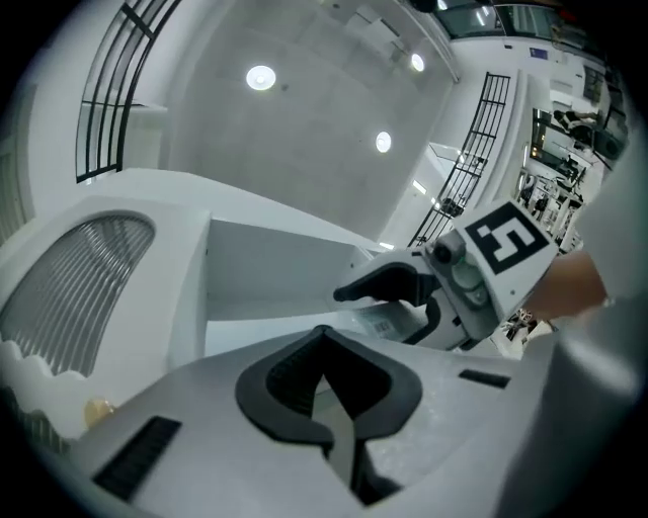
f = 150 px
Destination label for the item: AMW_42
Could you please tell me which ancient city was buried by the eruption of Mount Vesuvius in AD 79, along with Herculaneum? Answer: The city was Pompeii.
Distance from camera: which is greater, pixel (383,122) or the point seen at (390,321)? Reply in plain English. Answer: Pixel (383,122) is the farther one.
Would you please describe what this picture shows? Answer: A fisheye view from a gripper shows its dark jaws in front of a white structure with a ribbed rack, with a second gripper bearing a square marker nearby and a bright room with ceiling lights behind.
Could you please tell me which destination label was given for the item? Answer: The destination label given is AMW_42.
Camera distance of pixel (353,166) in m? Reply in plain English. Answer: About 3.94m.
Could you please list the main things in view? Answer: Gripper jaws, another gripper with a black-and-white marker, part of an arm, a white ribbed rack, ceiling lights, black railings
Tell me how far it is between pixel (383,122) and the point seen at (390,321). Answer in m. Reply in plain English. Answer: Approximately 4.90m.
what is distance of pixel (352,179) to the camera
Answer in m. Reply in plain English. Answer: Somewhere near 4.25m.
